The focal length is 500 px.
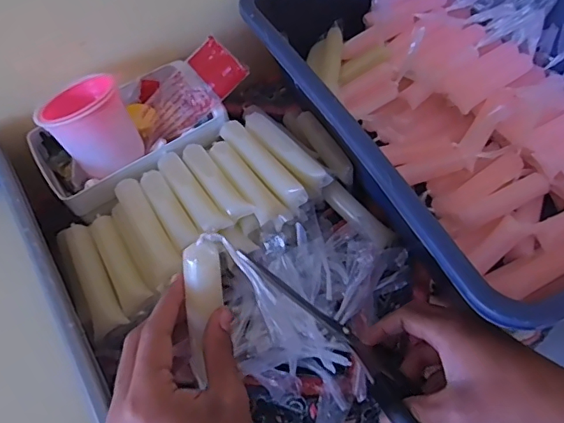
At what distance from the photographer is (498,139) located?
0.57 m

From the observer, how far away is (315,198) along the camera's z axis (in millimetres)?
530

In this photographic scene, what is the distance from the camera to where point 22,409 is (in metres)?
0.49

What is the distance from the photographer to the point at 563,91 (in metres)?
0.57

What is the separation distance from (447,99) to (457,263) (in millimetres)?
281

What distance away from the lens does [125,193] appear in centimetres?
51.2

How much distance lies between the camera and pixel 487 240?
51.1 cm

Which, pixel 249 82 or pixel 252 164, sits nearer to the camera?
pixel 252 164

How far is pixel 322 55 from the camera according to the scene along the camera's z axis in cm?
62.5

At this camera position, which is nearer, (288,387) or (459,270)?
(459,270)

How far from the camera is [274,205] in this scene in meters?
0.51

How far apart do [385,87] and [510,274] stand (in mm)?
264

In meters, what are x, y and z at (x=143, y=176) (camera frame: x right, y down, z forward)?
(-0.141, -0.037, 0.521)

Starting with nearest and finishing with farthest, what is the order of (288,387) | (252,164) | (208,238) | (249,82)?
(208,238) → (288,387) → (252,164) → (249,82)

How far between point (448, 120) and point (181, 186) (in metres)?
0.32

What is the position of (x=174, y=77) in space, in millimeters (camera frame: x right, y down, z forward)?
(-119, -152, 563)

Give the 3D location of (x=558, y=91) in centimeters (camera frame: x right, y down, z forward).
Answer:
(33.3, -14.5, 57.5)

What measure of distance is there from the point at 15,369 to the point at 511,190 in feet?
1.73

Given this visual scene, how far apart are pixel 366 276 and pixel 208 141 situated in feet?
0.73

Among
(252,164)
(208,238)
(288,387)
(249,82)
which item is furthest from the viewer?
(249,82)

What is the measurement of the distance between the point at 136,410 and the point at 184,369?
88 mm

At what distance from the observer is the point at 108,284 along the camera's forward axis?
1.609 feet

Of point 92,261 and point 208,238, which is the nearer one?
point 208,238
